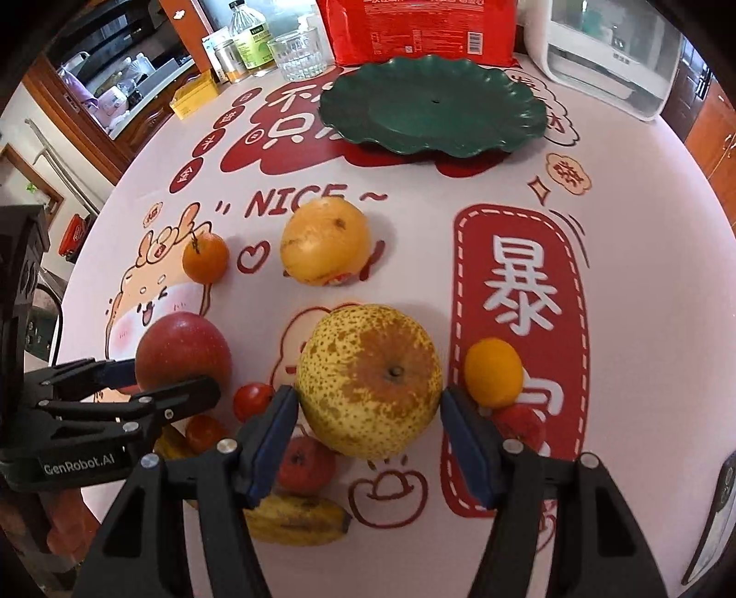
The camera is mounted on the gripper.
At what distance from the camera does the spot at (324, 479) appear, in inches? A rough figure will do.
5

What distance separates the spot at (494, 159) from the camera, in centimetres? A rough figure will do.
20

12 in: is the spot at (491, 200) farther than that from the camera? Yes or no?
no

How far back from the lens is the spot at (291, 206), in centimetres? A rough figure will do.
21

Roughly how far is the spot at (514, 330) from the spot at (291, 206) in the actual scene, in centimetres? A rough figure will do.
19

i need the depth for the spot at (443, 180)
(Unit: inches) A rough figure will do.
8

